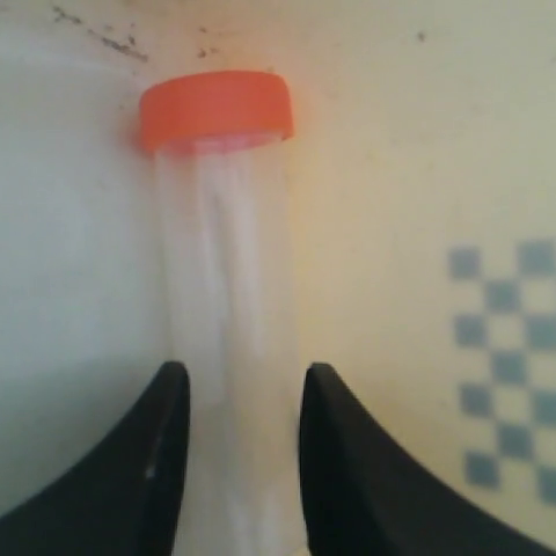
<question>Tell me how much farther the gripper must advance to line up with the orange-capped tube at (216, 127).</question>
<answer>14 mm</answer>
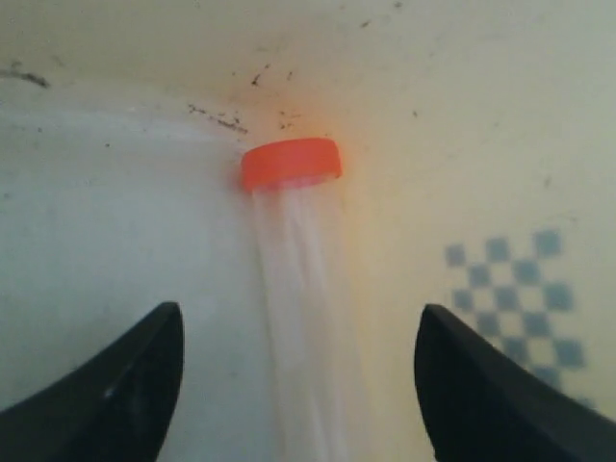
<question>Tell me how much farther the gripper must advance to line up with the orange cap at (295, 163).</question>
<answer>51 mm</answer>
